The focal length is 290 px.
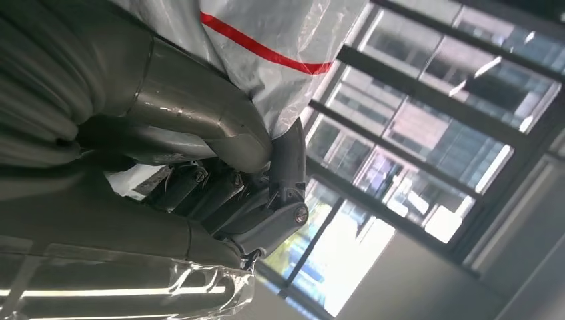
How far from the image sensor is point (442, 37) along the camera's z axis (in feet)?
9.355

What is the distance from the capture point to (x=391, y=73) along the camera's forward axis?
9.474 feet
